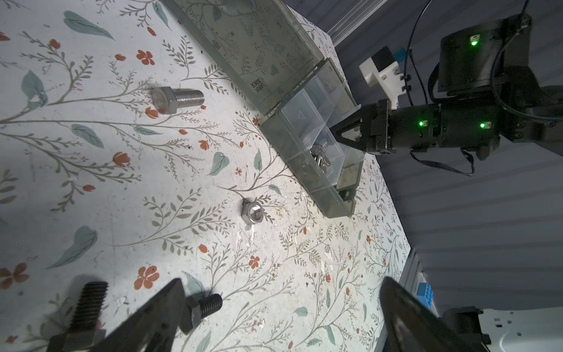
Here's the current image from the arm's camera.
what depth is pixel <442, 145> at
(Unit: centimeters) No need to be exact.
Approximately 26 cm
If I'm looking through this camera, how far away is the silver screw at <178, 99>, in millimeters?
Approximately 199 mm
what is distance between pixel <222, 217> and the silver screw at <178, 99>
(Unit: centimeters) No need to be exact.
Approximately 12 cm
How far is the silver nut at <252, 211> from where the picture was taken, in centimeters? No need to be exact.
Approximately 24 cm
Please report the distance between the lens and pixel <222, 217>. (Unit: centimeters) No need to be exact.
Approximately 22 cm
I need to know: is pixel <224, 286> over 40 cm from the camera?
No
